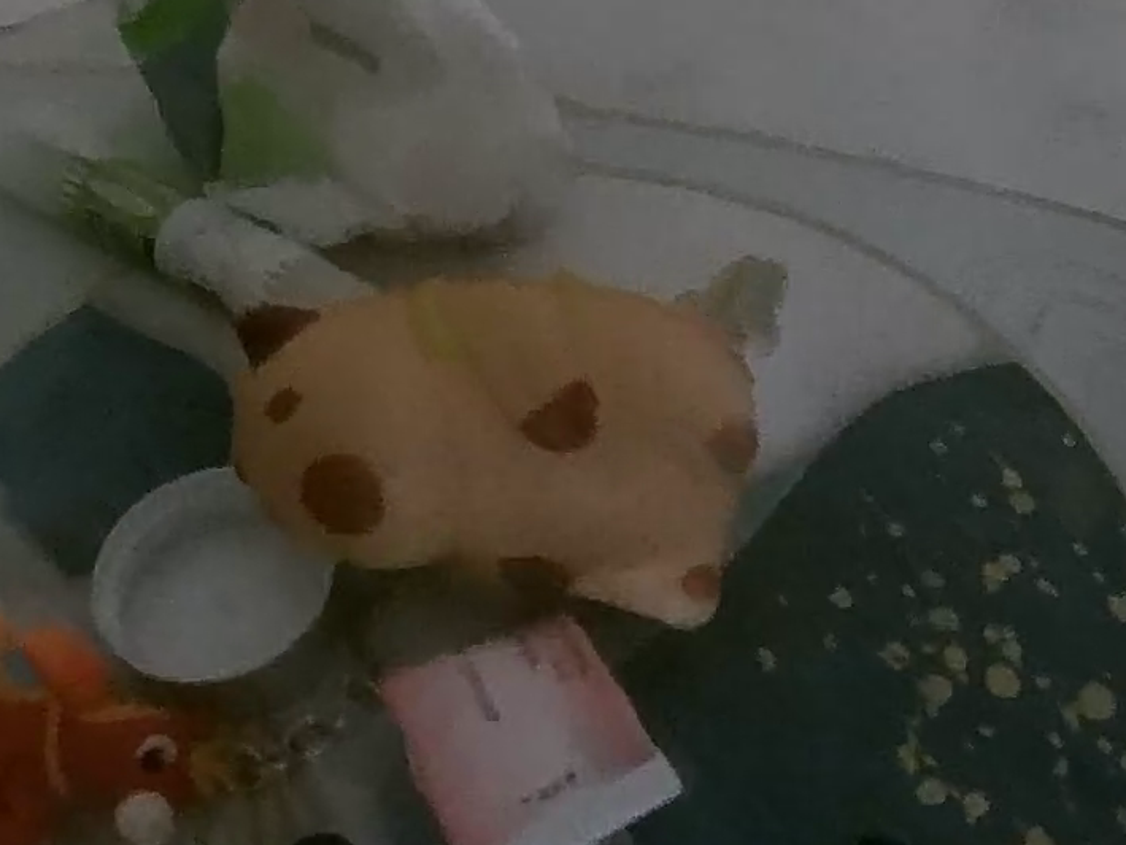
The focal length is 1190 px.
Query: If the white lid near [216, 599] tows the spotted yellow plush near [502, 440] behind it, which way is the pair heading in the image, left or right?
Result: Left
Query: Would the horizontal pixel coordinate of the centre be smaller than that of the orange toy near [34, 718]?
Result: No
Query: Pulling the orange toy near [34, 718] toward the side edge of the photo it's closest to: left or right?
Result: Left
